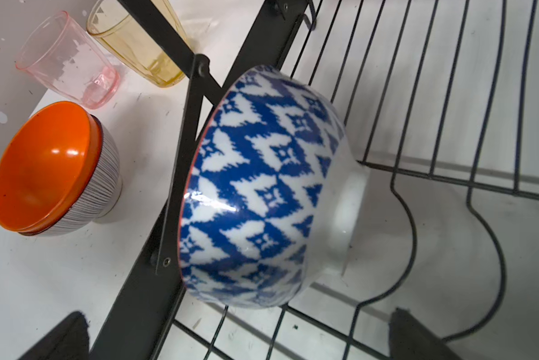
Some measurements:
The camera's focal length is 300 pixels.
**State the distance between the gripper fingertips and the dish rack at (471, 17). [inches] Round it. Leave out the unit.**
9

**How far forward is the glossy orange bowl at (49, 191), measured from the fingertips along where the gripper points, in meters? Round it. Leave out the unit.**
0.19

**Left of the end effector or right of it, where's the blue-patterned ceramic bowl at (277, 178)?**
right

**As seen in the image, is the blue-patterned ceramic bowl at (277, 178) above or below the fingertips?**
Above

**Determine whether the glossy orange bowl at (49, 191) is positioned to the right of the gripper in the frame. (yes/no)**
No

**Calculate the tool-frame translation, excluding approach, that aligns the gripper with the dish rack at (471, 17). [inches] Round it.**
6 to the right, then 3 up

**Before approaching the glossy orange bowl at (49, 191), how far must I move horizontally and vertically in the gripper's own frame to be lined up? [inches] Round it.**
7 to the left, then 3 down

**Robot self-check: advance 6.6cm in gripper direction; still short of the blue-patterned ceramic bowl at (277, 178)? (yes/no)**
No

